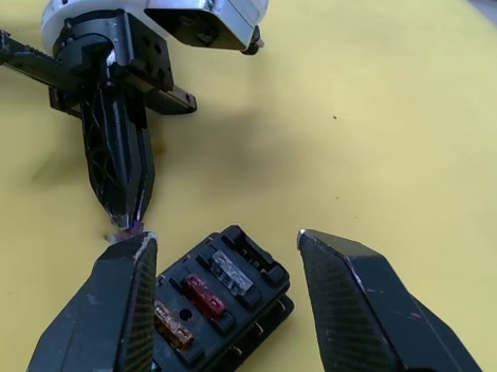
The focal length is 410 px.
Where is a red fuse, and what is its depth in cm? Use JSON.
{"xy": [198, 291], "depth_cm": 16.6}
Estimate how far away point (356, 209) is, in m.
0.223
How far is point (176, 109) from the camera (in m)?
0.246
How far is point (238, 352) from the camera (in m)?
0.166
